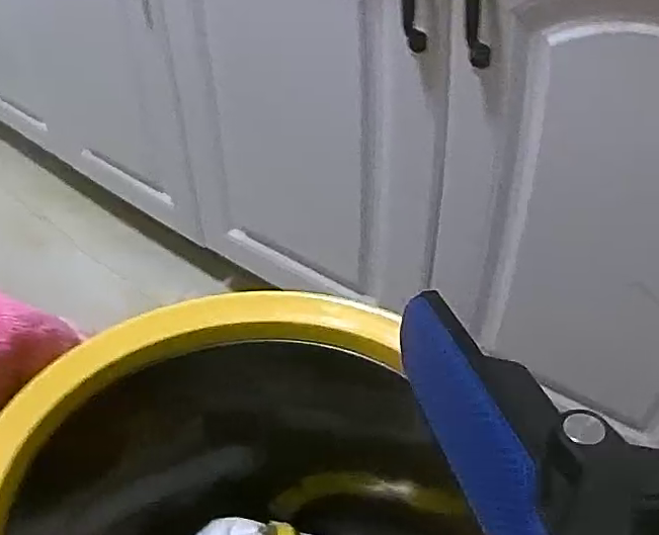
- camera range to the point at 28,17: 0.93 metres
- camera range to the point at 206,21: 0.67 metres
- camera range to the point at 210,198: 0.90 metres
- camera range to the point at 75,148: 1.10 metres
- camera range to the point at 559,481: 0.08 metres
